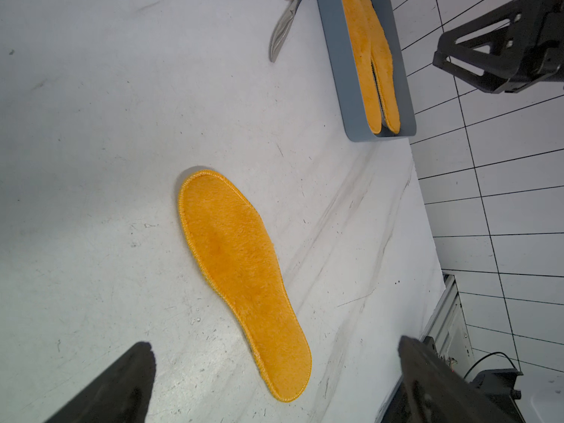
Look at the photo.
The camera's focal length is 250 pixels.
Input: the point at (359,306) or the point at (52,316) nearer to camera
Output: The point at (52,316)
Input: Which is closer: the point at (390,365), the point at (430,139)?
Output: The point at (390,365)
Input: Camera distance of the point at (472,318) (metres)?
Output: Approx. 0.624m
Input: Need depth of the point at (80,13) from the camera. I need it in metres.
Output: Approx. 0.176m
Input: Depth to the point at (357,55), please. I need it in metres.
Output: Approx. 0.391m
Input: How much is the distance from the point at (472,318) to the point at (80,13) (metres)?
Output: Approx. 0.834m
